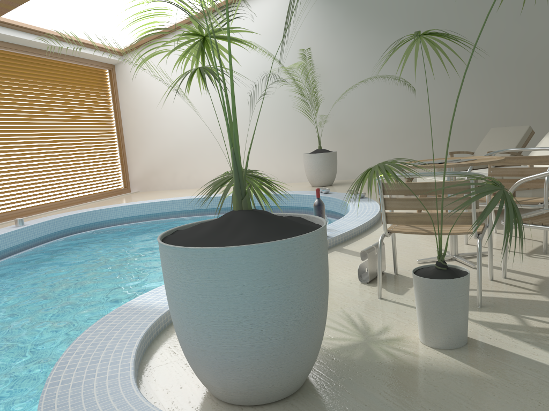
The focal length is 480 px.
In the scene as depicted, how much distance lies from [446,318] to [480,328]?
33 cm

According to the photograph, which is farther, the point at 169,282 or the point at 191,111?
the point at 191,111

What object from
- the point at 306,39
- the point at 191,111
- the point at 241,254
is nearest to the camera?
the point at 241,254

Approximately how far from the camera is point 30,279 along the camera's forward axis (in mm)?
4983

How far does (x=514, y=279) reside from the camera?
9.62 feet

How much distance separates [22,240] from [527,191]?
22.5 feet

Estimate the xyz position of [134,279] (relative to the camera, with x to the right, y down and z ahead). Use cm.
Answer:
(-137, 72, 463)

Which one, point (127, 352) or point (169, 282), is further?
point (127, 352)

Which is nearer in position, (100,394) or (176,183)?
(100,394)

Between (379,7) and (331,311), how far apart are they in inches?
324

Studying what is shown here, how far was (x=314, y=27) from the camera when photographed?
9.72 metres

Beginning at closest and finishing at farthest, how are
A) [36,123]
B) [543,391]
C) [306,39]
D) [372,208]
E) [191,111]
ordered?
1. [543,391]
2. [372,208]
3. [36,123]
4. [306,39]
5. [191,111]

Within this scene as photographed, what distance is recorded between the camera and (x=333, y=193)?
7209 millimetres

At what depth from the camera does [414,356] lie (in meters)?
2.05

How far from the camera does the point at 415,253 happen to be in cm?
371

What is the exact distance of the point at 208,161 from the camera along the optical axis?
10818 mm

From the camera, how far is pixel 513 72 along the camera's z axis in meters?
8.87

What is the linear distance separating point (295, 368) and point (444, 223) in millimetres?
1378

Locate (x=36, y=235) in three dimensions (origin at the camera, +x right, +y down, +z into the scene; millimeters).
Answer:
(-3390, 431, 6764)

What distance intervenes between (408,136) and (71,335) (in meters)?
7.81

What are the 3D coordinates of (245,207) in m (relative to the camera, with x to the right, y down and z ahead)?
(-0.11, 0.01, 1.85)

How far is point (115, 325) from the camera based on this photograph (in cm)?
251

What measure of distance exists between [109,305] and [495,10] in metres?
8.55
